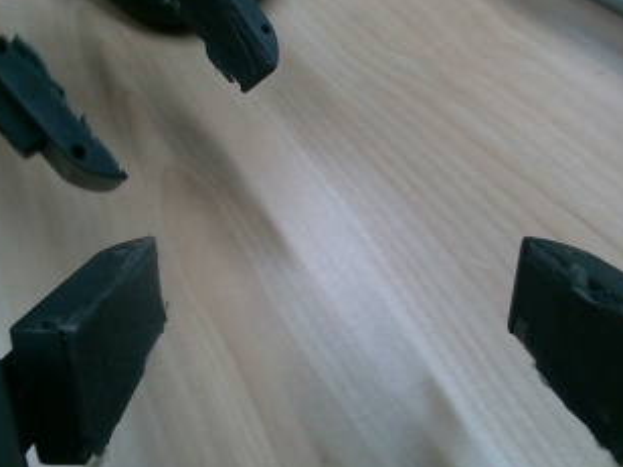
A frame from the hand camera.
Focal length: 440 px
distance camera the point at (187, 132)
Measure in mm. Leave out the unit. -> 197
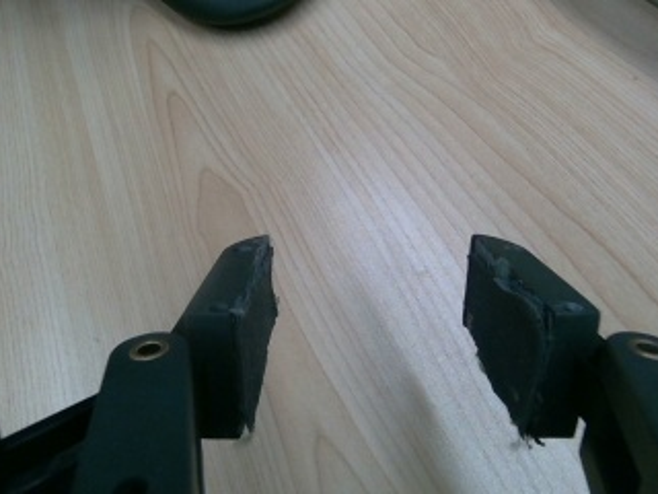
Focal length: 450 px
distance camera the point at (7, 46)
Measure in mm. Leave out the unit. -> 271
